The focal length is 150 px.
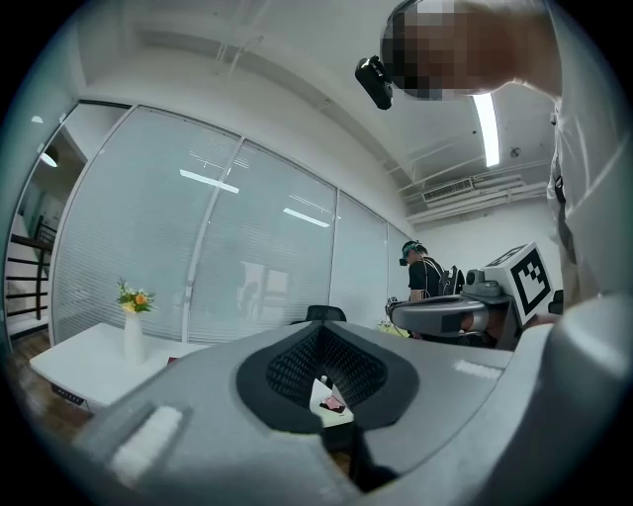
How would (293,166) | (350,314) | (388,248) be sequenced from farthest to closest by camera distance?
(388,248) > (350,314) > (293,166)

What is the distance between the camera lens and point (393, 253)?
218.5 cm

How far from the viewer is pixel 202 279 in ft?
2.577

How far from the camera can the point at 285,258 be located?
1148 mm

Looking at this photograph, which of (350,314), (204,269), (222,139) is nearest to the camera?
(204,269)

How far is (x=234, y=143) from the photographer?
38.75 inches

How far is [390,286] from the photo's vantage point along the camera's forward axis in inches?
79.03

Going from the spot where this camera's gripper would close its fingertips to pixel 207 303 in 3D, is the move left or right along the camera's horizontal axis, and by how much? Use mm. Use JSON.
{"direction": "left", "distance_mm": 704}

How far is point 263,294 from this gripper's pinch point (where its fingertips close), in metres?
1.016

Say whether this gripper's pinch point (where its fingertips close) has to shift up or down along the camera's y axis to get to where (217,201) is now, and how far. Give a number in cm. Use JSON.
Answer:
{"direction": "up", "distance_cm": 39.6}

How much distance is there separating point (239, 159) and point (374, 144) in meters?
2.174

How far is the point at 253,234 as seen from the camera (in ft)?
3.364

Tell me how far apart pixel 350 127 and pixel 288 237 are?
208.7 cm

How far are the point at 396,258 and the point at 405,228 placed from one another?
81.1 cm

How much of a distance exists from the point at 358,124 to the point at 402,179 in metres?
1.431

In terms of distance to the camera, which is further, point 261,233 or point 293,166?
point 293,166

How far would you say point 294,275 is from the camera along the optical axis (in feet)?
3.845

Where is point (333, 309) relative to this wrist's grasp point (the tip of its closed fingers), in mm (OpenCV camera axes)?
(115, 419, 1019)

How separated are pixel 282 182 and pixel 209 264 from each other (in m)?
0.877

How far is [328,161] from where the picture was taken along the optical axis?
5.297 feet

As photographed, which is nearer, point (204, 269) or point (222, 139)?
point (204, 269)

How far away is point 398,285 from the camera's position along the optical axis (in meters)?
2.172

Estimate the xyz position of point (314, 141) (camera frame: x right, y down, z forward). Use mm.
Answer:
(-49, -1279, 1525)

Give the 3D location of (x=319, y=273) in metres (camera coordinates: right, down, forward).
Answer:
(0.016, 0.205, 1.318)

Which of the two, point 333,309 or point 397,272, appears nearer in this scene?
point 333,309

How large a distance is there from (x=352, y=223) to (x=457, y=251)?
238.5 centimetres

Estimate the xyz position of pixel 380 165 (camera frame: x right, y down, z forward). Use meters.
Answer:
(1.162, -1.595, 2.457)
